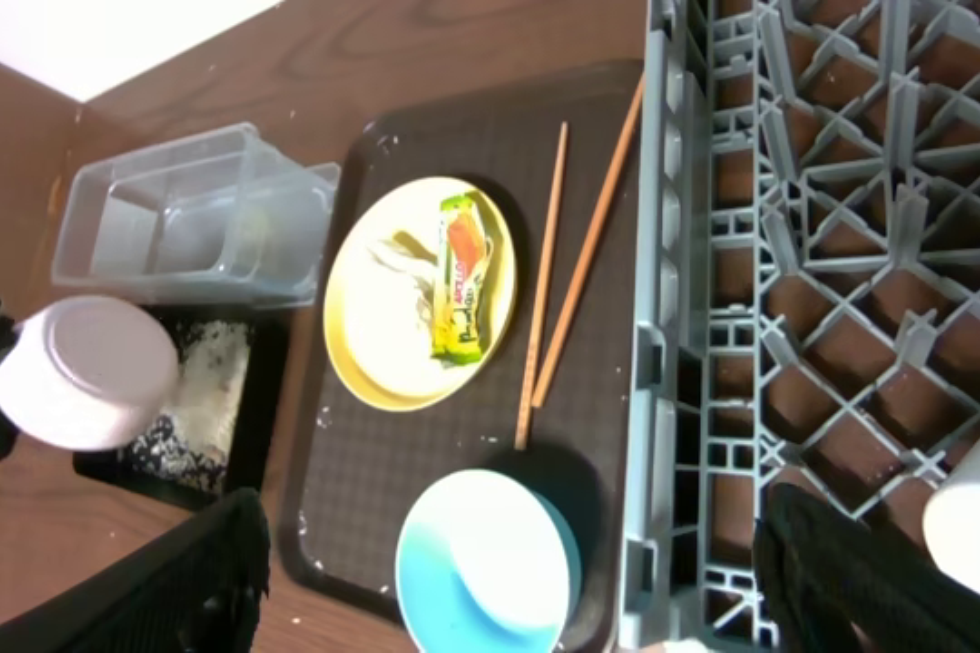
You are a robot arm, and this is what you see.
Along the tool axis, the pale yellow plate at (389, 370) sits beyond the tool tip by 33.7cm.
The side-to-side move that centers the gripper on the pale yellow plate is 9.2cm left.
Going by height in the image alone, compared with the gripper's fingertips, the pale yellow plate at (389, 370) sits higher.
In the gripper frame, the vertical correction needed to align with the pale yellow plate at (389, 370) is 15.7cm down.
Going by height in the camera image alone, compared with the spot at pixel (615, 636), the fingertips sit higher.
